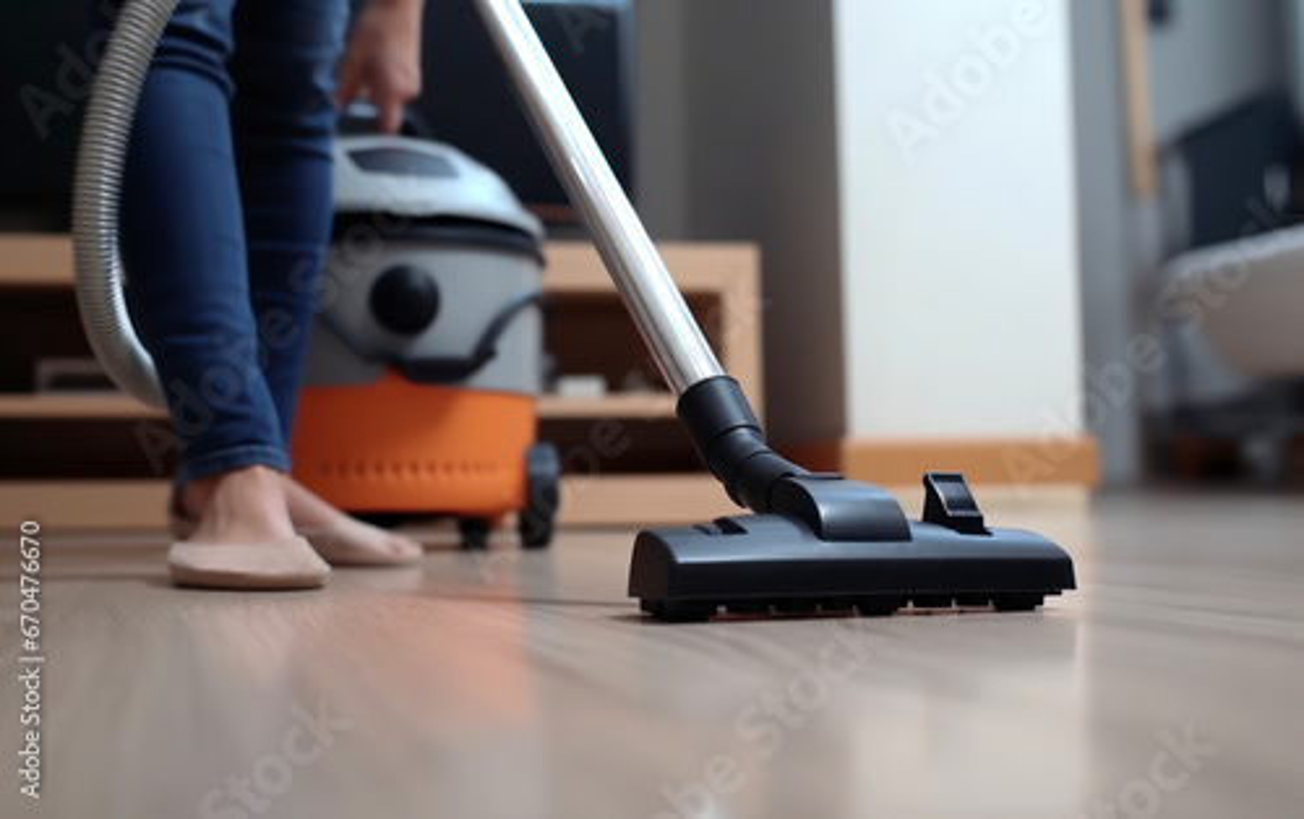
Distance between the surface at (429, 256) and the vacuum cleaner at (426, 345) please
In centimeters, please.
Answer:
9.7cm
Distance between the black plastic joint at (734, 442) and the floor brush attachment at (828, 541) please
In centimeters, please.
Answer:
14.0cm
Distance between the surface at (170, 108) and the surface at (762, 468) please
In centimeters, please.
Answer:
53.2cm
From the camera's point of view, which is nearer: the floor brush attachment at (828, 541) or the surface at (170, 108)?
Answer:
the floor brush attachment at (828, 541)
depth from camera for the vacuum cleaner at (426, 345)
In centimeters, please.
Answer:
207.5cm
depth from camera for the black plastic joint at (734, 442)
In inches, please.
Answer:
52.3in
